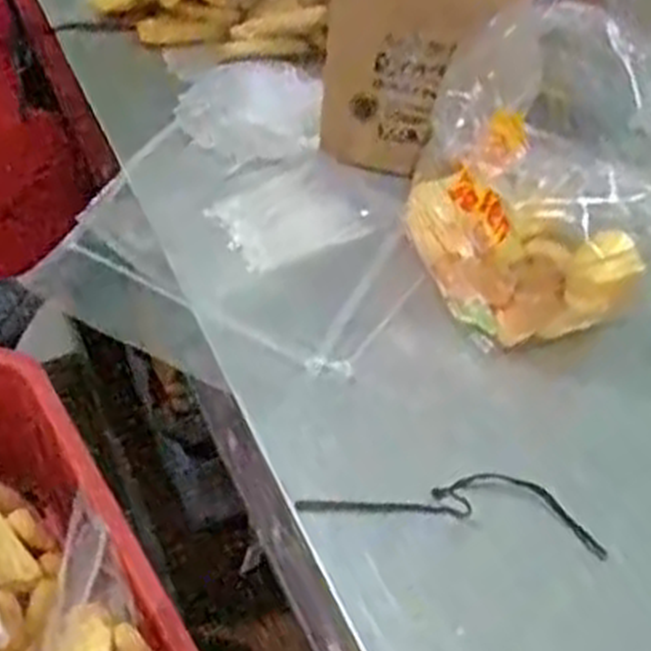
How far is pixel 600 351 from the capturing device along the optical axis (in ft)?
2.35

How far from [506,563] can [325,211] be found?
0.35 metres

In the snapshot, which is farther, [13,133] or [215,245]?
[13,133]

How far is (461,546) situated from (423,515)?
2.8 centimetres

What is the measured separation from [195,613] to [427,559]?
0.18 metres

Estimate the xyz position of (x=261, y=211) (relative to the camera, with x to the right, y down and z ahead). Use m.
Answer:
(-0.050, -0.088, 0.786)

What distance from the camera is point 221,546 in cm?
66.3

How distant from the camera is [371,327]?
2.312ft

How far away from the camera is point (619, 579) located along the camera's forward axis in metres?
0.57

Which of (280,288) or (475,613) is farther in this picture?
(280,288)

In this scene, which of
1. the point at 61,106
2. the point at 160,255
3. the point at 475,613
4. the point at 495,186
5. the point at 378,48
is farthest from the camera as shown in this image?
the point at 61,106

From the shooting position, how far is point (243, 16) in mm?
966

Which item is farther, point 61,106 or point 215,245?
point 61,106

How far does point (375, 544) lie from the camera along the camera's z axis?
565 mm

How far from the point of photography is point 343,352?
2.241 ft

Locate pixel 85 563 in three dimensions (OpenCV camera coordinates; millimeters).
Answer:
(-146, 146, 600)

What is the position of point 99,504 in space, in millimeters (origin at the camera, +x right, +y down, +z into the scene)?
(-144, 114, 628)

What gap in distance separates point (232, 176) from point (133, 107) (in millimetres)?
268

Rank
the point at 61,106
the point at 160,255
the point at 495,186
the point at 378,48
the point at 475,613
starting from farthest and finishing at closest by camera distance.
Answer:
1. the point at 61,106
2. the point at 378,48
3. the point at 160,255
4. the point at 495,186
5. the point at 475,613

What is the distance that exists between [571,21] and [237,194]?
0.27 m

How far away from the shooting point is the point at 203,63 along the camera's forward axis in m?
0.97

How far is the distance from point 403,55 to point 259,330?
0.27 m

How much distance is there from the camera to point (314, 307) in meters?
0.71
